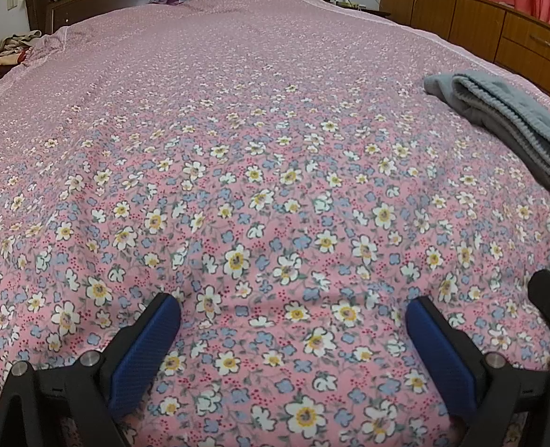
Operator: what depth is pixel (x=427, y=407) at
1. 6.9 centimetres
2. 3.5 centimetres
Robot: 1
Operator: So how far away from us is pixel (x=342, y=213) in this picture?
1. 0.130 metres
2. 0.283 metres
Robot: 1
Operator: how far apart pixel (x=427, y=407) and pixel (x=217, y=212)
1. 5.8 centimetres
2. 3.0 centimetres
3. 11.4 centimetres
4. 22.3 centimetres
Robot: 3
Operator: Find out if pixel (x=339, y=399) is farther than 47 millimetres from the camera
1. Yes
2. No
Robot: 1
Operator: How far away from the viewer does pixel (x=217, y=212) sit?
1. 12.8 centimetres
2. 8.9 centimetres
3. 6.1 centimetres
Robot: 1
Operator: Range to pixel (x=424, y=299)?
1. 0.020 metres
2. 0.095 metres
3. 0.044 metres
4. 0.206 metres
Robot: 2
